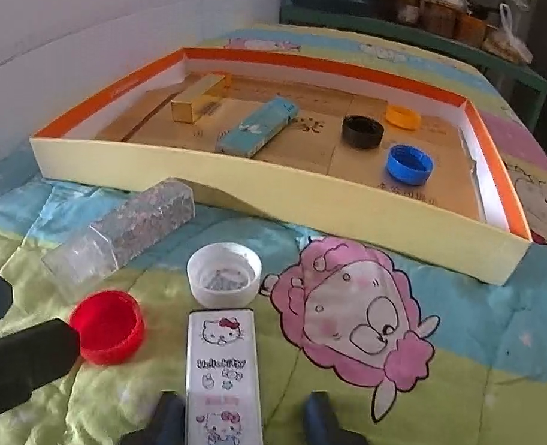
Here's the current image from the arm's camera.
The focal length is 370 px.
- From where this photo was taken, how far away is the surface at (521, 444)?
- about 10.6cm
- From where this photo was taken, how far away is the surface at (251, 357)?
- about 12.1cm
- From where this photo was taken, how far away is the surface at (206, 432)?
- about 9.9cm
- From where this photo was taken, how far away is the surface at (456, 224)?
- about 16.0cm
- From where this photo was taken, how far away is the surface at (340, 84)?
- about 35.5cm
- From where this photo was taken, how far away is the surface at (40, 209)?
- about 19.7cm
